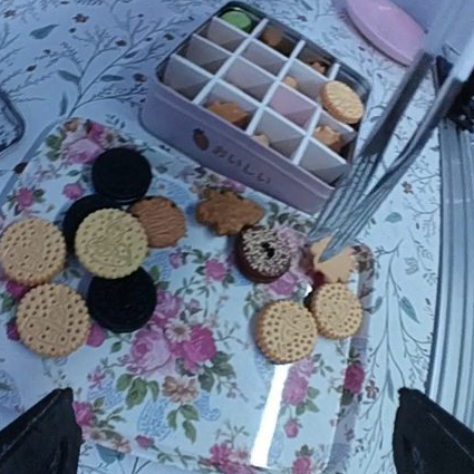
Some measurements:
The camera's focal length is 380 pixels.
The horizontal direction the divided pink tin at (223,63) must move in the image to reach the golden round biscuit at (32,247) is left.
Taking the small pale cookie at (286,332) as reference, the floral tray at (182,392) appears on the left side in the photo.
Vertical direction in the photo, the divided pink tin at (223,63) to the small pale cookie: down.
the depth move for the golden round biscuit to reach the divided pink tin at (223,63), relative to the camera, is farther
